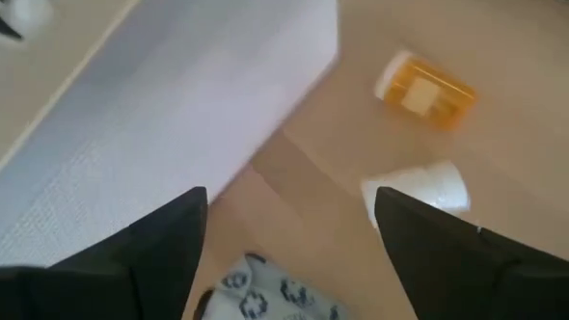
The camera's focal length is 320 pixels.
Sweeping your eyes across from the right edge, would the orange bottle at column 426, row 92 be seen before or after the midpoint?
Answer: before
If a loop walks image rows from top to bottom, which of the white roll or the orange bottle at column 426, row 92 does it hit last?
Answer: the white roll
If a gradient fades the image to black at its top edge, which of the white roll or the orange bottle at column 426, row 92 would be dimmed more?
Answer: the orange bottle
